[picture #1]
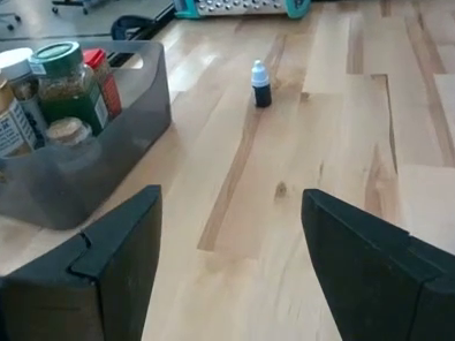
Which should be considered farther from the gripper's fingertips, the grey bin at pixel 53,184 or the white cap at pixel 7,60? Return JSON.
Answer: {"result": "white cap"}
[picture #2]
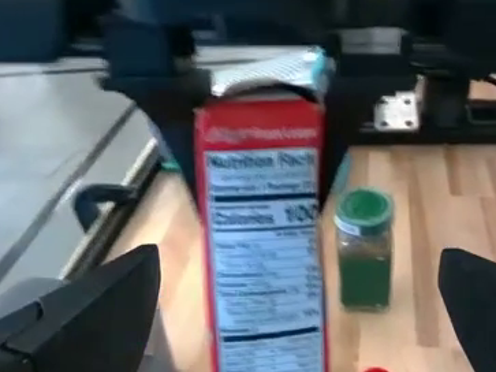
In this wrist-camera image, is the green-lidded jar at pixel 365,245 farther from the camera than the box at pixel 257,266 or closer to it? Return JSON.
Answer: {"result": "farther"}
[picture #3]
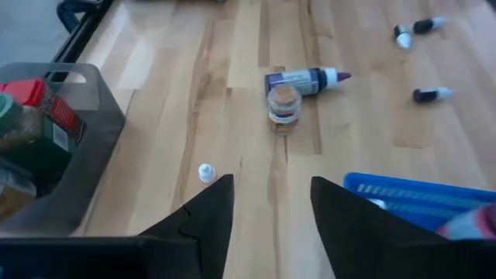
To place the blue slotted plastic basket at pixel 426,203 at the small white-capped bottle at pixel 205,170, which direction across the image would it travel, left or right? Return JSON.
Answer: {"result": "left"}
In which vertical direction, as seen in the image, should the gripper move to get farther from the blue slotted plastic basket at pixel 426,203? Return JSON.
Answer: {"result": "up"}
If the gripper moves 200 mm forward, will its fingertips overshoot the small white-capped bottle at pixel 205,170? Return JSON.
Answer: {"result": true}
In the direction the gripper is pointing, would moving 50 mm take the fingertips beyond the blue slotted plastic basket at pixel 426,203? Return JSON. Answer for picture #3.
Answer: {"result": false}
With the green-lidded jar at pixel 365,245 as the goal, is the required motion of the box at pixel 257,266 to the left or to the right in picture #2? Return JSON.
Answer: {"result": "right"}
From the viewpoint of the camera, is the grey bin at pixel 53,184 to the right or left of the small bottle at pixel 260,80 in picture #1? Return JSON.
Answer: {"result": "left"}
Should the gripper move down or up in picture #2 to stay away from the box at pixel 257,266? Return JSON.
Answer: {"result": "up"}
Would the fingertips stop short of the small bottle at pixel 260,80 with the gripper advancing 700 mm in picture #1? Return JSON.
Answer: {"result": false}
